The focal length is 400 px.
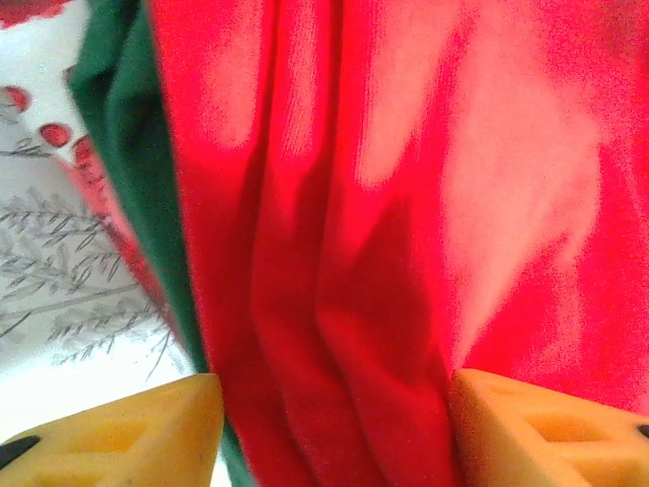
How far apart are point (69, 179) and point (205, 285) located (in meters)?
0.067

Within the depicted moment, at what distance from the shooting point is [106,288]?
12.4 centimetres

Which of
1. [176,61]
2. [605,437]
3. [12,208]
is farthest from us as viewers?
[12,208]

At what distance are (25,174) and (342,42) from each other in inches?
3.87

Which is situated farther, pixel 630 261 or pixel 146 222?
pixel 630 261

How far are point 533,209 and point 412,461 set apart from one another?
0.084 metres

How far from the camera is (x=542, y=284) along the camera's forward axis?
12.2 centimetres

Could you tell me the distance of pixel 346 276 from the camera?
91mm

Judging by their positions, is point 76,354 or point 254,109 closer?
point 254,109

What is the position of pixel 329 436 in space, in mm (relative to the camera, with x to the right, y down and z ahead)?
(0, 43, 88)

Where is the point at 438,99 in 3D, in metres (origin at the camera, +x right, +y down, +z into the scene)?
(0.029, -0.038, 0.104)

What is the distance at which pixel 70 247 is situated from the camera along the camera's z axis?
11.9 cm

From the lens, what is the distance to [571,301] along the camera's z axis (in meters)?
0.125

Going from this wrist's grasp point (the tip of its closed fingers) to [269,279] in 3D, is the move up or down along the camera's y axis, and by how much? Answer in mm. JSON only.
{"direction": "up", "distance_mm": 26}

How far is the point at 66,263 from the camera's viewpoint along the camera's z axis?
0.387ft

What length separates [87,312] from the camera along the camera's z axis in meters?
0.120

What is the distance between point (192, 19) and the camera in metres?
0.084

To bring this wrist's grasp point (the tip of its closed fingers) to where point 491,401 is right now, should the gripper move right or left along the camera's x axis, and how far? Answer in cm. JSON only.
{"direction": "right", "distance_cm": 2.9}

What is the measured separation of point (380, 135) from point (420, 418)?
0.208 feet

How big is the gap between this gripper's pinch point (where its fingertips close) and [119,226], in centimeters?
7.2

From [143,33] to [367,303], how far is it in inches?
3.06

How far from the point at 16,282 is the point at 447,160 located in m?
0.125

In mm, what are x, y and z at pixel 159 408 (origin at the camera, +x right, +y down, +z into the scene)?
(-31, 31, 73)

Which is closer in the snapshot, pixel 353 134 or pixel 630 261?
pixel 353 134

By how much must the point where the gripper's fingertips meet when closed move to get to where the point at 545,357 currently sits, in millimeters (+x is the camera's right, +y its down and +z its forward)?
(63, 0, 23)

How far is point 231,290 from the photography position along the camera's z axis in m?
0.091

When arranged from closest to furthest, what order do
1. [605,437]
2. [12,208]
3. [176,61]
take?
[605,437], [176,61], [12,208]
